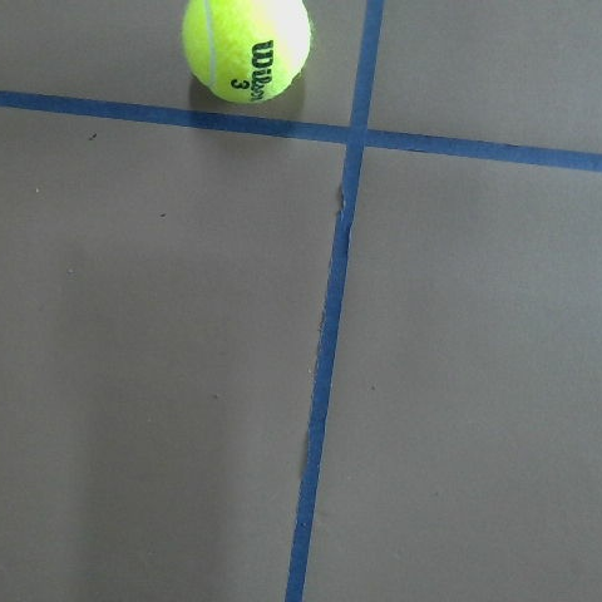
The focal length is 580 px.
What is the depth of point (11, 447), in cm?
36.5
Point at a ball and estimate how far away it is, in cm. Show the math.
Location: (245, 47)
Edge pixels: (184, 51), (309, 51)
Apparent span = 309 - 184 = 125 px
Real span ≈ 6.6 cm
Distance = focal length * real span / apparent span = 580 * 6.6 / 125 = 30.6 cm
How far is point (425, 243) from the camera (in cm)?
34.4
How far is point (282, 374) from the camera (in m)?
0.35
